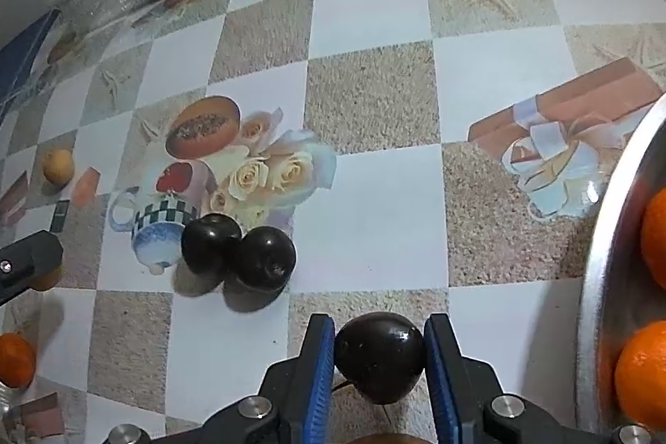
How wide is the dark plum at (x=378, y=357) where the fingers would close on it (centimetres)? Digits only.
2.7
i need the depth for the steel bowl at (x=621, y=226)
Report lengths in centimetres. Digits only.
12.0
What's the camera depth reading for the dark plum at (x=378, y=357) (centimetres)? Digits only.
11.5
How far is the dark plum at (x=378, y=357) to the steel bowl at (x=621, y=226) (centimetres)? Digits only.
8.5
